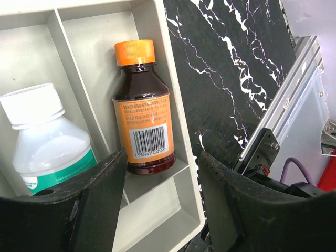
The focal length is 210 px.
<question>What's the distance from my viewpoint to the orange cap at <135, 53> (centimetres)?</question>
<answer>14.0 cm</answer>
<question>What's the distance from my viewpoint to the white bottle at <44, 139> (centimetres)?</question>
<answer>11.5 cm</answer>
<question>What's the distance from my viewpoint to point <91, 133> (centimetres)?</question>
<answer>16.2 cm</answer>
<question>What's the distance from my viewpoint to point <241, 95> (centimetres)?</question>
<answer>27.6 cm</answer>
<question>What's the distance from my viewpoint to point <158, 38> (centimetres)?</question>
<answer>15.3 cm</answer>
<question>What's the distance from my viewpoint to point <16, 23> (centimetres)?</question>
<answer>11.7 cm</answer>
